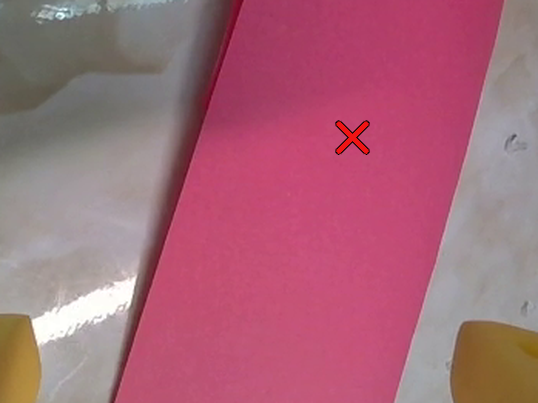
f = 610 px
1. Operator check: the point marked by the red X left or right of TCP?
right
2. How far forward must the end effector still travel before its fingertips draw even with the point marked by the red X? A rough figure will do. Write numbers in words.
seven centimetres
